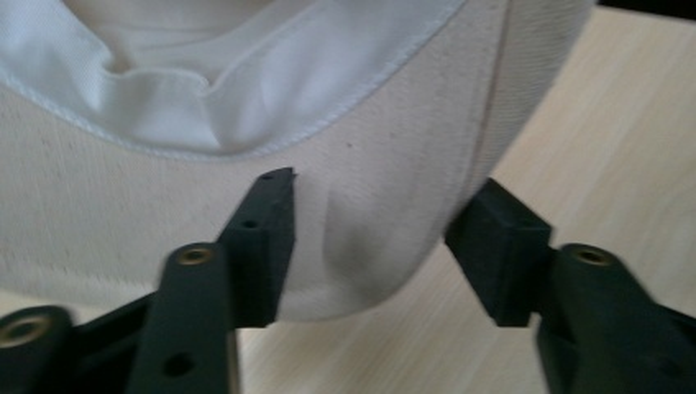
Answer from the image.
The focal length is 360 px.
**is the spot at x=247, y=123 further away than 27 cm from cam
(Y/N)**
N

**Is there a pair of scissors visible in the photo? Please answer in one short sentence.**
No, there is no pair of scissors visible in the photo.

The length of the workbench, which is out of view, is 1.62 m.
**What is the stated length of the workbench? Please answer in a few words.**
1.62 m

**Give the depth of pixel x=670, y=128 relative to the camera.**
23.5 cm

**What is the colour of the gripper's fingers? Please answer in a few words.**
Black

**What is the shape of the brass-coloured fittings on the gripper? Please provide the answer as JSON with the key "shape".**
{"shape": "round"}

